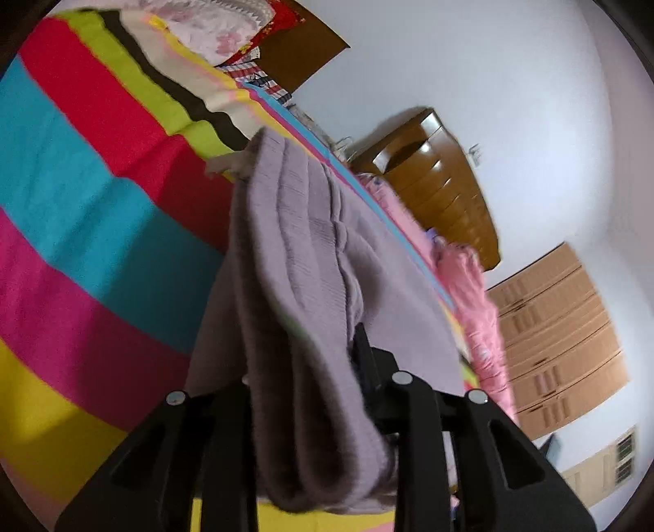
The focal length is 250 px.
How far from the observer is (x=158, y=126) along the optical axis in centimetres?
14.1

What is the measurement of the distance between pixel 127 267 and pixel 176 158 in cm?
9.5

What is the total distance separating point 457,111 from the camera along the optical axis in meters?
1.28

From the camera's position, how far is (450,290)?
130.3 centimetres

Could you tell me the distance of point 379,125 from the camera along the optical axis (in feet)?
4.61

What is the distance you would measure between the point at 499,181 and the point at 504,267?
4.159ft

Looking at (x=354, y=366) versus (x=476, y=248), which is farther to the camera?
(x=476, y=248)

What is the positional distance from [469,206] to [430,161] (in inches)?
22.95

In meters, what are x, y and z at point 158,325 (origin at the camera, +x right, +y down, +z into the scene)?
(-0.079, 0.027, 0.099)

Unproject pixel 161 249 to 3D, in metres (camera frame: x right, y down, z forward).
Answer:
(-0.089, -0.010, 0.117)

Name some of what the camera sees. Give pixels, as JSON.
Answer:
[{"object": "lilac pants", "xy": [302, 295]}]

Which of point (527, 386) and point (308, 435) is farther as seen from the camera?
point (527, 386)

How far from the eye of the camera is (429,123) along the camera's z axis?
129.2 cm

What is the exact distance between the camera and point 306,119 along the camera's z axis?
1285 mm

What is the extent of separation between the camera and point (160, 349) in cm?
9.5

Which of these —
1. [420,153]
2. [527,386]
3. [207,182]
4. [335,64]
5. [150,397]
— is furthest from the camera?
[527,386]

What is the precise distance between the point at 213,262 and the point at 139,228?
1.99 inches

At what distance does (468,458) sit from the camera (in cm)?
4.8
